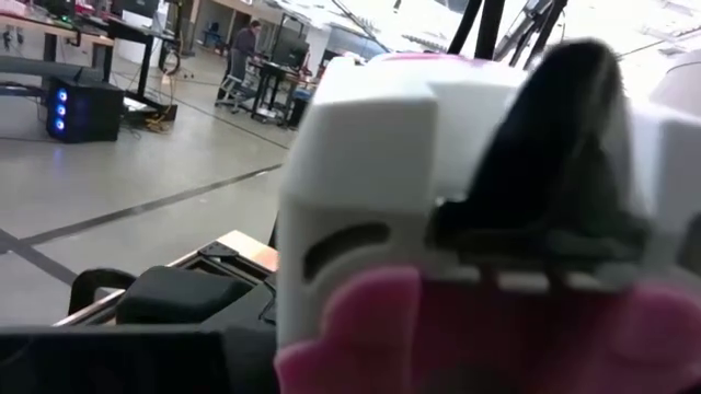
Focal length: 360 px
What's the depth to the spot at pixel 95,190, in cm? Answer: 247.6
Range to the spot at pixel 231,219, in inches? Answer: 108.6
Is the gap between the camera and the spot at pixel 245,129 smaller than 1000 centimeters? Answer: Yes.
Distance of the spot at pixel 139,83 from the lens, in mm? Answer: 4009
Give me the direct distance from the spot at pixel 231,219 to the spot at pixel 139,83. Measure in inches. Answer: 96.2
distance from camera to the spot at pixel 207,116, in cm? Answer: 526.5
